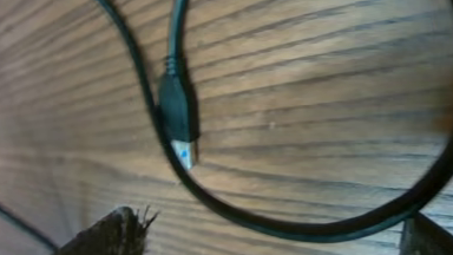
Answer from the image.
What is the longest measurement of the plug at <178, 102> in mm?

about 48mm

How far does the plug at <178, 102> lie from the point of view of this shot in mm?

about 162mm

